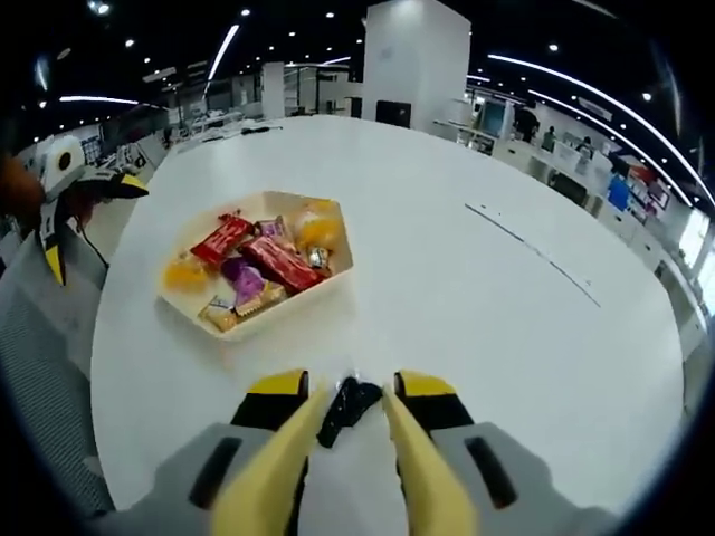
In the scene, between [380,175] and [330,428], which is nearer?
[330,428]

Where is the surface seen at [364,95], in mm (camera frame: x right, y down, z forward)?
(145, -2463, 2640)

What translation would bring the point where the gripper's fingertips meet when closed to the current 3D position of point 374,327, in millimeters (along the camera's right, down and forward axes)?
(5, -10, 56)

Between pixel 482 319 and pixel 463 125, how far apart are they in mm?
2589

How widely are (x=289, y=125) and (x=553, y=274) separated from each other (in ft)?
4.18

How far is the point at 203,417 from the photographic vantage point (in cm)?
11.5

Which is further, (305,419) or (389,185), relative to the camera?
(389,185)

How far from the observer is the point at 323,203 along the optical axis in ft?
0.87

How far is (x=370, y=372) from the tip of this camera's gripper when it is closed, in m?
0.03

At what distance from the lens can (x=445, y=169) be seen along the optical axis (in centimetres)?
52.2

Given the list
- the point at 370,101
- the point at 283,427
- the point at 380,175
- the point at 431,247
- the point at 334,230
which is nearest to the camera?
the point at 283,427

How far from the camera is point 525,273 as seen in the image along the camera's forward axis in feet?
0.79

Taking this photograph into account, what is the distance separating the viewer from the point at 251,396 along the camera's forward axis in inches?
2.99

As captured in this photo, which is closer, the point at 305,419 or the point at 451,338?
the point at 305,419

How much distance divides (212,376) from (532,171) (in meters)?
2.57

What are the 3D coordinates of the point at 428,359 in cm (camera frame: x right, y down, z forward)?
(5.6, 6.7, 16.3)

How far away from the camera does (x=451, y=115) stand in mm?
2013

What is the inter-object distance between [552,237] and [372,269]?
364 millimetres

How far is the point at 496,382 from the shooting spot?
0.471 ft

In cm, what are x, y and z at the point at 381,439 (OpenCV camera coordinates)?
(1.7, 10.5, 11.8)

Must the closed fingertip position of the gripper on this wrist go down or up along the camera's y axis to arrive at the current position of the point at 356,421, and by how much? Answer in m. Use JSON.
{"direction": "down", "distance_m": 0.039}

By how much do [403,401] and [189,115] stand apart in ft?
22.54

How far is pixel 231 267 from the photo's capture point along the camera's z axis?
0.651 feet

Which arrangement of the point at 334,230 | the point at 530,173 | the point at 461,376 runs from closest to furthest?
the point at 461,376, the point at 334,230, the point at 530,173

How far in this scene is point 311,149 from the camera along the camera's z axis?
603mm

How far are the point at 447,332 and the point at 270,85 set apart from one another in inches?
261.27

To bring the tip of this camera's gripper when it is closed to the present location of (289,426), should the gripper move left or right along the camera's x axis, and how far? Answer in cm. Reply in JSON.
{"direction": "left", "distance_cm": 3.2}
